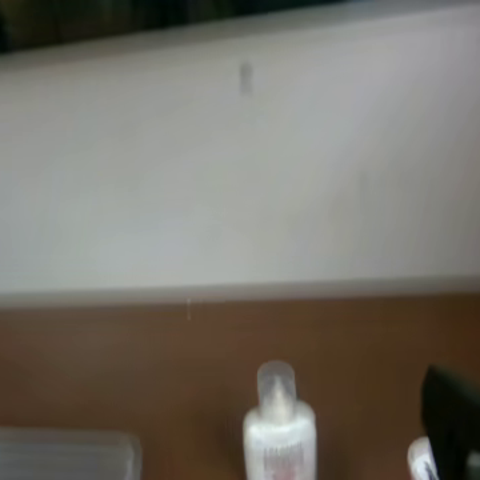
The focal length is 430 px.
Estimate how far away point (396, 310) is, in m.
0.617
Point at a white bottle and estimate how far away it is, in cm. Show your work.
Pixel: (279, 428)
Endpoints: (244, 420), (314, 420)
Apparent size = 314 - 244 = 70 px
True size ≈ 5.8 cm
Depth = focal length · true size / apparent size = 430 · 5.8 / 70 = 35.6 cm
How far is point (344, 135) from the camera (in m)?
0.595
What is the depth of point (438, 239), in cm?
64.3
